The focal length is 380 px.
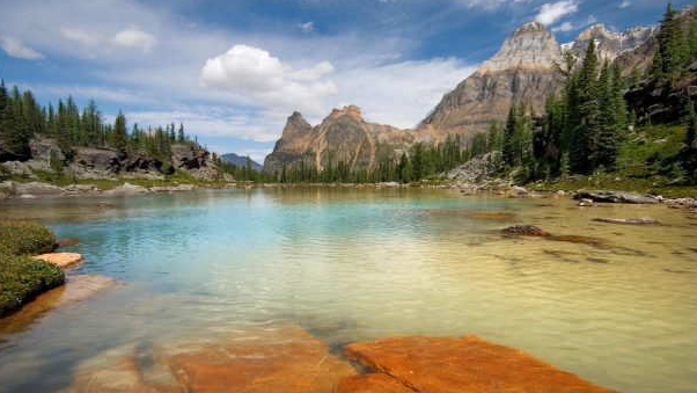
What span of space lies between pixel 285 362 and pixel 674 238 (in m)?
32.1

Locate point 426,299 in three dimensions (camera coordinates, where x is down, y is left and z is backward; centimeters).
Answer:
(432, -327, -1602)

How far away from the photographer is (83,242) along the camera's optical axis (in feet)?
101

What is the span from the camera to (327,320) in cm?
1370

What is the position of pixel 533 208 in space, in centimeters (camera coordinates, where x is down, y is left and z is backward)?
(174, -2747, -5713)

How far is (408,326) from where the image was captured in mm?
13174

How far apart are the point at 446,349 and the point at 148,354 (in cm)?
836

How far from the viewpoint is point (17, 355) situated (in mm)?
10678

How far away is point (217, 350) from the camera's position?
10995 mm

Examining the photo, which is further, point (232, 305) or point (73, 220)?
point (73, 220)

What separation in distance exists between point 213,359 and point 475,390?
6.68 m

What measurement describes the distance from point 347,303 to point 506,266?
10.6 metres

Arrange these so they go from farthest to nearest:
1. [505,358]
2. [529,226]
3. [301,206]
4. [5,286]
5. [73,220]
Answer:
[301,206], [73,220], [529,226], [5,286], [505,358]

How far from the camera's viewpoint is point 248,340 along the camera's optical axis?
467 inches

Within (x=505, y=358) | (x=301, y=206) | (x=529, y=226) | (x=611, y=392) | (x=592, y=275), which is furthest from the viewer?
(x=301, y=206)

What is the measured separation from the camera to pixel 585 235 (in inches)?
1203

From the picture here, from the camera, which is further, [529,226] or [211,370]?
[529,226]

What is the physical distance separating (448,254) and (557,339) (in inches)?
515

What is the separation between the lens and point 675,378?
9.19 metres

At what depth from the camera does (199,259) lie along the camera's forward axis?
962 inches

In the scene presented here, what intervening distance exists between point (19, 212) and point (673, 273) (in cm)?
7563

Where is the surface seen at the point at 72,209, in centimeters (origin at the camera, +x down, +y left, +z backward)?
(215, 4611, -6339)
